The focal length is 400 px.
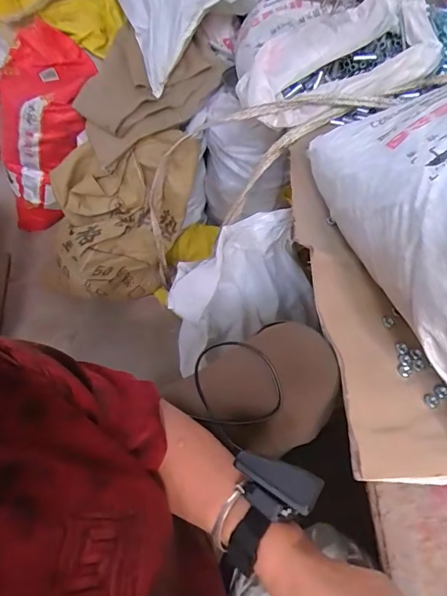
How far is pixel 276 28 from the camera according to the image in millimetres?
812

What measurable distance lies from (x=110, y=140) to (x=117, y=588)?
820mm

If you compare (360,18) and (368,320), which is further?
(360,18)

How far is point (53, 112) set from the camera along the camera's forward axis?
89.3 cm

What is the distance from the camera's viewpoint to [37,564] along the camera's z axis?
0.212 metres

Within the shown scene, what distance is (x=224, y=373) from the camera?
49.4 centimetres

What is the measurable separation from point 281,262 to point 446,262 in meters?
0.429

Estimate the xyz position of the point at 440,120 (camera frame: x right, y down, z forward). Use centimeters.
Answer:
(24.2, -19.8, 44.2)

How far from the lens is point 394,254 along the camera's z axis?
42.3 cm

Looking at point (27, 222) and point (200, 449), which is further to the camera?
point (27, 222)

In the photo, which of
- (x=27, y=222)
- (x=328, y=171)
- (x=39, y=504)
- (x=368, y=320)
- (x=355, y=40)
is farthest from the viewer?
(x=27, y=222)

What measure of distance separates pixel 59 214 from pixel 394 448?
1.046 metres

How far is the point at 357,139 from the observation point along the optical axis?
0.539 meters

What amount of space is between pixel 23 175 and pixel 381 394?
104.0cm

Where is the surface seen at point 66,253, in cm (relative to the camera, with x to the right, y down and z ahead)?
(-39.8, -11.4, 100.6)

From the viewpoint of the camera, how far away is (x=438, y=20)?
33.94 inches

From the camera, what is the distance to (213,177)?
1072 mm

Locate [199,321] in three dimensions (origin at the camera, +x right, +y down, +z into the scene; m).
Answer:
(-0.045, 0.045, 0.759)

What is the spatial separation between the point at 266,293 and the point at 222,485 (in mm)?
467

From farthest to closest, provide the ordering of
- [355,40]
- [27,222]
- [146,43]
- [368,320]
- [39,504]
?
[27,222]
[146,43]
[355,40]
[368,320]
[39,504]

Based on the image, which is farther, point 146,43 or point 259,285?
point 146,43

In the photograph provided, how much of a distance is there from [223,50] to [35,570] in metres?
1.095

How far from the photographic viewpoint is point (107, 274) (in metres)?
0.981
